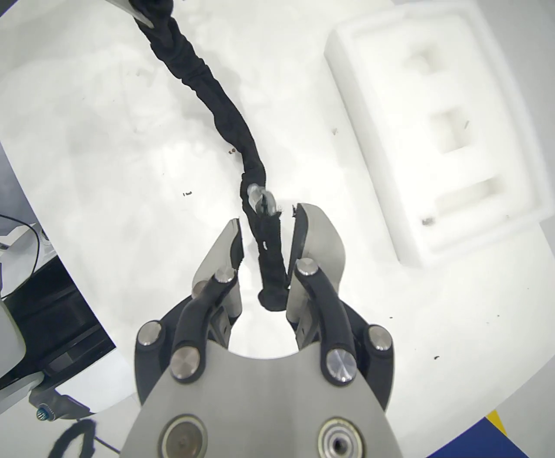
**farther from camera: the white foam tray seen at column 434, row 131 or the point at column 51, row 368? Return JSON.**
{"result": "point at column 51, row 368"}

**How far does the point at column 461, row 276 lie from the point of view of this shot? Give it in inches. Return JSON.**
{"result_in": 10.4}

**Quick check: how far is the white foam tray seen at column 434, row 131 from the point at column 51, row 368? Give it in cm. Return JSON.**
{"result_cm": 103.4}

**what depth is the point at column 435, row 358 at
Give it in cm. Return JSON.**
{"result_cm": 26.6}

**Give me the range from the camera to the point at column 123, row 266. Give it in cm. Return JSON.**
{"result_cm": 28.0}

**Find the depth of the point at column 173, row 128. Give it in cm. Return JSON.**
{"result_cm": 27.5}

